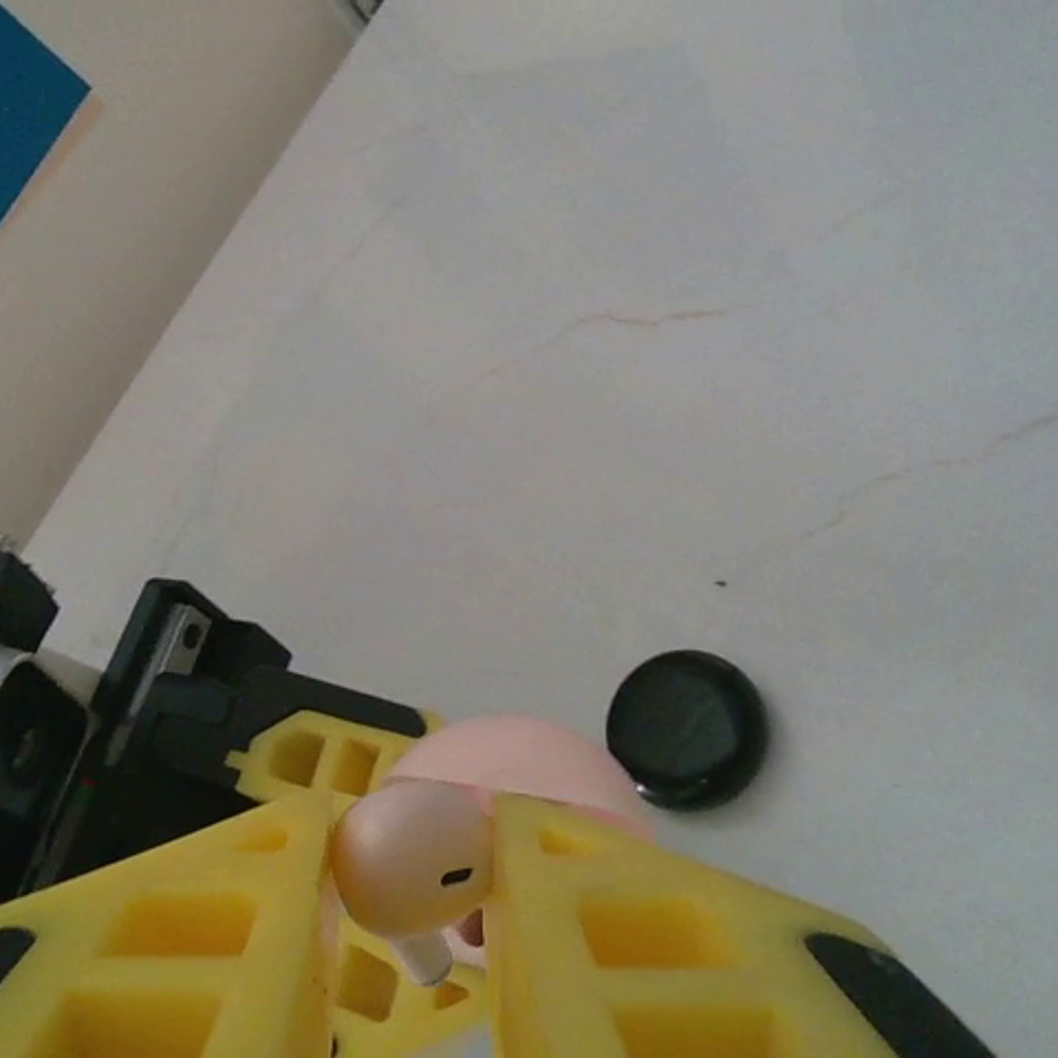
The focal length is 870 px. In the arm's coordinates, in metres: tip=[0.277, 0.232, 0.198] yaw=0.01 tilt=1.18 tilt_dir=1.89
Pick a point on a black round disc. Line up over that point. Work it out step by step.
Black round disc: pixel (688, 726)
Where the gripper would land: (861, 1006)
Error right in the picture ~ -0.024 m
Error up in the picture ~ 0.074 m
Picture right, in the arm's axes = (cos(yaw), sin(yaw)) = (cos(0.01), sin(0.01)) = (1.000, 0.010)
Picture up, in the arm's axes = (-sin(yaw), cos(yaw)) = (-0.010, 1.000)
Move = error right * picture right + error up * picture up = -0.024 * (1.000, 0.010) + 0.074 * (-0.010, 1.000) = (-0.025, 0.074) m
New position = tip + move = (0.277, 0.232) + (-0.025, 0.074) = (0.252, 0.306) m
Distance to move = sqrt((-0.025)**2 + 0.074**2) = 0.078 m
Lined up before moving (within 0.02 m)? 0.078 >= 0.02, so no
